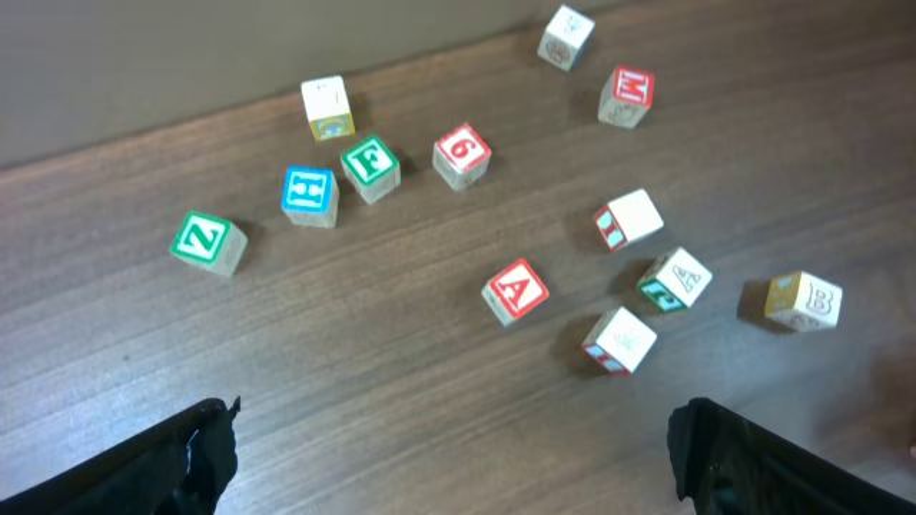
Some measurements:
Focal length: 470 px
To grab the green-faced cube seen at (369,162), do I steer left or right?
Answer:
left
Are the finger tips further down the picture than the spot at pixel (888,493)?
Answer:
no
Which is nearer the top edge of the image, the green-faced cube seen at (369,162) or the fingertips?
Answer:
the green-faced cube seen at (369,162)
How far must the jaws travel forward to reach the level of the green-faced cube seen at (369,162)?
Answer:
23.9 cm
